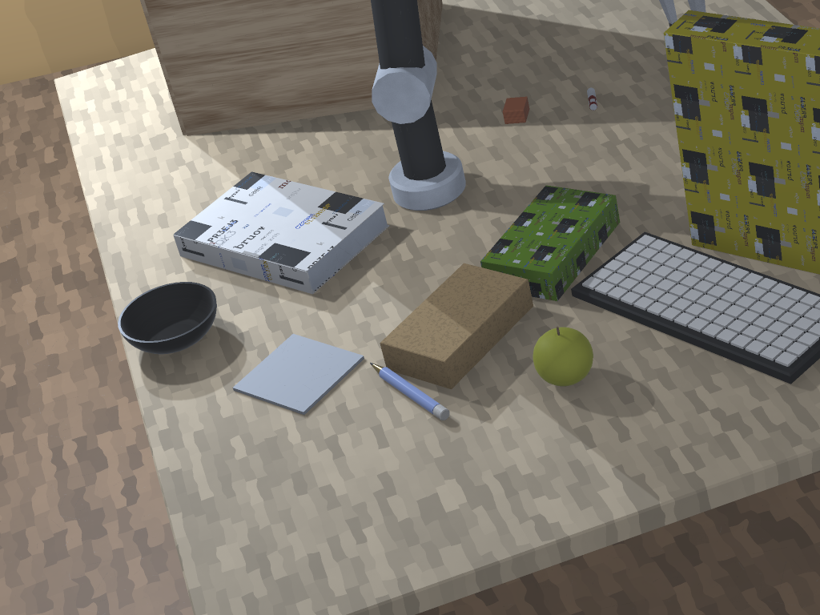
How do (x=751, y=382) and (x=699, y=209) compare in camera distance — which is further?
(x=699, y=209)

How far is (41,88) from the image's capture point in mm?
4432

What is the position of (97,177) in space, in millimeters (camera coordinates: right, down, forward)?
(-435, -181, 2473)

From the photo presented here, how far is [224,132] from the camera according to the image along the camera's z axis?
250.4 cm

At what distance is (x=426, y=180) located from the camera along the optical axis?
2219mm

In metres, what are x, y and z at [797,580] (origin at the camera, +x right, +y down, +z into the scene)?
(0.562, 0.396, 2.576)

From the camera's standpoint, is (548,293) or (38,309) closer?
(548,293)

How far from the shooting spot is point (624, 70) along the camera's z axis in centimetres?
241.8

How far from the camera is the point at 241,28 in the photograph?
7.915 feet

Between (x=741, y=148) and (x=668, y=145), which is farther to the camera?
(x=668, y=145)

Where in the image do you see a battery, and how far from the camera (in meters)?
[592,98], 2.350 meters

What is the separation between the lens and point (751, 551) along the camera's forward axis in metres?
2.643

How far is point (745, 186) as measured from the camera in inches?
76.64

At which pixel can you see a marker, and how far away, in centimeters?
(412, 391), 191.2 centimeters

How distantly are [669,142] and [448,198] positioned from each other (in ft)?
0.949

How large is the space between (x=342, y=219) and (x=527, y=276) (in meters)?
0.286

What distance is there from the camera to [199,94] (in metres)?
2.478

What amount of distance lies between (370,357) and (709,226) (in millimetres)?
412

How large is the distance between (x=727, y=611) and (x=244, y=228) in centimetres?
91.7
